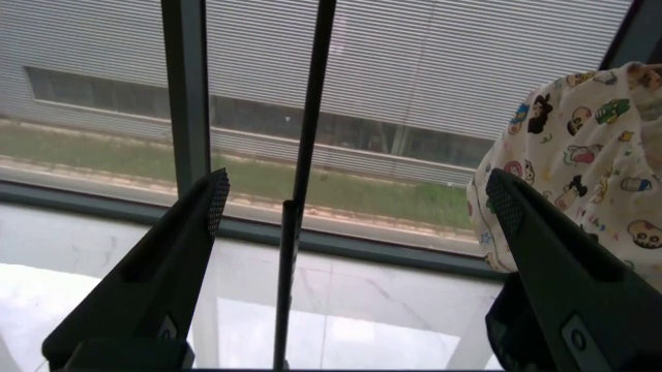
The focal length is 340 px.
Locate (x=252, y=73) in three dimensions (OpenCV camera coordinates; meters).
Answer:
(-0.249, -0.364, 1.089)

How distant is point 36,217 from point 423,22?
1.453 metres

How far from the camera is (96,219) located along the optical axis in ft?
4.043

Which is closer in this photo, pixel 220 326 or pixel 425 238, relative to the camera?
pixel 220 326

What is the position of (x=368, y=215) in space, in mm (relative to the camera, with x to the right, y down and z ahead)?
(155, 116, 1354)

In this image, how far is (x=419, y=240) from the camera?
1.372 m

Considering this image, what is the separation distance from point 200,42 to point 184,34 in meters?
0.032

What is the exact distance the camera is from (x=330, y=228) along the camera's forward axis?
1361 millimetres

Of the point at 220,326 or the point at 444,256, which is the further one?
the point at 444,256

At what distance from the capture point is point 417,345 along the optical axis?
106.3 cm

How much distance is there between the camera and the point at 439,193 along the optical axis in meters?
1.310

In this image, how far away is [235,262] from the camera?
121.0 cm

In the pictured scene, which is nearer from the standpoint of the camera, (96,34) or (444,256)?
(96,34)

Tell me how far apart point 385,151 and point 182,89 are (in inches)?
32.59

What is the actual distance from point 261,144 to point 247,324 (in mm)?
609

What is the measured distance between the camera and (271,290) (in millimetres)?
1144

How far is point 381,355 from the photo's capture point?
102.3cm

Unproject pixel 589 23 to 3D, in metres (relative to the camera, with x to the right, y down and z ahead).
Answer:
(0.776, -0.490, 1.009)

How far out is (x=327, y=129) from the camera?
1.193 metres

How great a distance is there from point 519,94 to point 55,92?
153.8cm

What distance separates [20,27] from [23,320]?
2.770 ft
